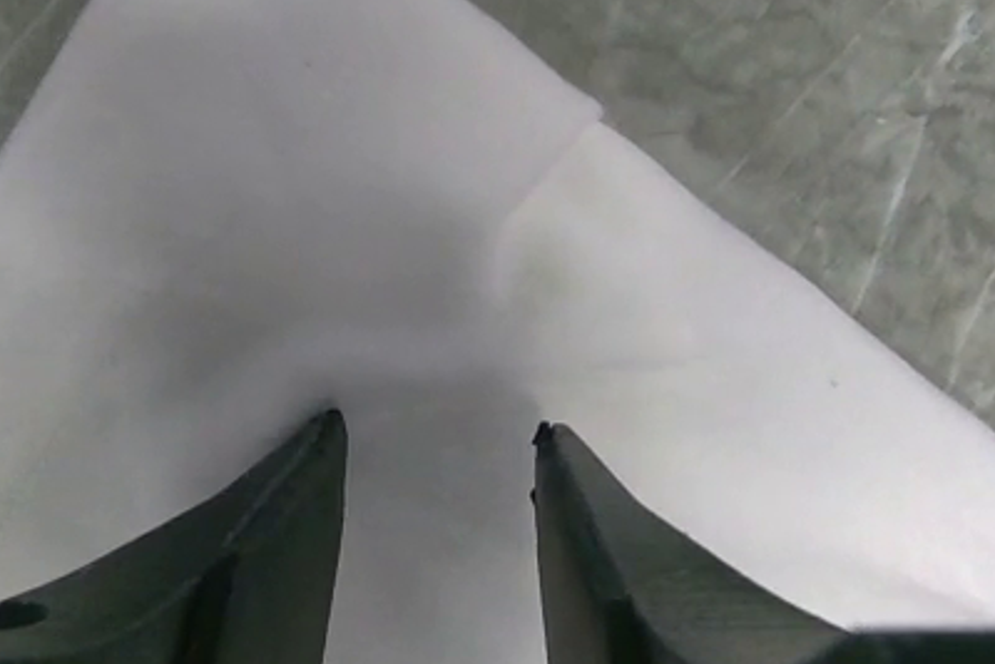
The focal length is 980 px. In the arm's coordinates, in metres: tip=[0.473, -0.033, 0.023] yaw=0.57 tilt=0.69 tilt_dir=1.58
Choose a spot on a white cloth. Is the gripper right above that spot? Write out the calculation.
White cloth: at (287, 192)
Spot straight below the gripper: (417, 421)
Error right in the picture ≈ -0.020 m
Error up in the picture ≈ 0.039 m
Picture right, in the arm's axes = (cos(yaw), sin(yaw)) = (cos(0.57), sin(0.57)) = (0.842, 0.540)
Picture up, in the arm's axes = (-sin(yaw), cos(yaw)) = (-0.540, 0.842)
Move = error right × picture right + error up × picture up = -0.020 × (0.842, 0.540) + 0.039 × (-0.540, 0.842) = (-0.038, 0.022) m
Goal = tip + move = (0.473, -0.033) + (-0.038, 0.022) = (0.435, -0.011) m
Length of the move = √((-0.038)² + 0.022²) = 0.044 m
Lined up (within 0.02 m)? 0.044 ≥ 0.02, so no
